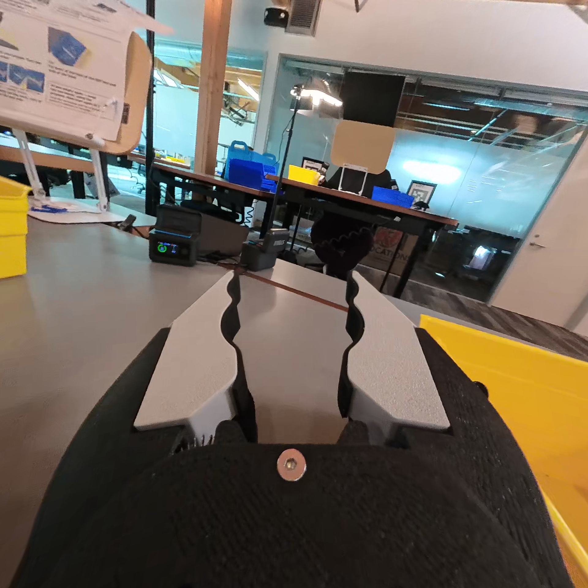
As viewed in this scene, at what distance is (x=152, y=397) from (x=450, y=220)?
1.704 m

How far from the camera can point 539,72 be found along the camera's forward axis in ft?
8.558

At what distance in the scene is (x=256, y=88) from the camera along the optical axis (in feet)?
12.031

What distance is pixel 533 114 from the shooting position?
9.186 ft

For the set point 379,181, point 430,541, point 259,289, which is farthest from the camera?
point 379,181

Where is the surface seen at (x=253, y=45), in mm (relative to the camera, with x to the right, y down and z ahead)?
(-554, -3366, 3342)

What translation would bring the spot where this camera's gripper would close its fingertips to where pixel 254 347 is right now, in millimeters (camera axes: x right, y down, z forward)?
(-44, 73, 121)

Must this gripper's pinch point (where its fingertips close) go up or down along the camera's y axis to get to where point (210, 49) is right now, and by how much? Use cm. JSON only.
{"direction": "up", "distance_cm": 229.8}

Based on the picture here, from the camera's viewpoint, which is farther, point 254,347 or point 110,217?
point 110,217

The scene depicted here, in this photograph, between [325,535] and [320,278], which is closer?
[325,535]

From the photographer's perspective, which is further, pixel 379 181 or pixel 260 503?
pixel 379 181

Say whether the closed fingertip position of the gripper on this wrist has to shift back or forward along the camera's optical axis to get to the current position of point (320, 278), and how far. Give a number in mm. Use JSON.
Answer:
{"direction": "forward", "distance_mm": 407}

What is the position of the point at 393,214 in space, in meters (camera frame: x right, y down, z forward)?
(0.619, -0.495, 1.536)

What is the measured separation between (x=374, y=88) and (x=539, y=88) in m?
2.921

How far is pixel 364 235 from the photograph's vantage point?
200.5 cm

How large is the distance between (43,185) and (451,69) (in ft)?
13.019

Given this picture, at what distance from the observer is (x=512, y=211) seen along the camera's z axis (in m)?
3.103

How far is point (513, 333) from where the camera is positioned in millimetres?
2601

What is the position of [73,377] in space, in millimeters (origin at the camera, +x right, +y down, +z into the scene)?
(-168, 64, 188)

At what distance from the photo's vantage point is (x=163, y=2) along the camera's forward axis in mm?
3500

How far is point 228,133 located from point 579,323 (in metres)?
5.585

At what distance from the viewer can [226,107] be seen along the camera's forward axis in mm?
3901

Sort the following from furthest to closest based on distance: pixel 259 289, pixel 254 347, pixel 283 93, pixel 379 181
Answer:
pixel 283 93
pixel 379 181
pixel 259 289
pixel 254 347

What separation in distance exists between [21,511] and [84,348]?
0.126 meters

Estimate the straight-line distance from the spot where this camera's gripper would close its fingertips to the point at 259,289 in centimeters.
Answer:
27.7

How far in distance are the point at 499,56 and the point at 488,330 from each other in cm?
386.8

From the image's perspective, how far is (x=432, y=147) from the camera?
3163mm
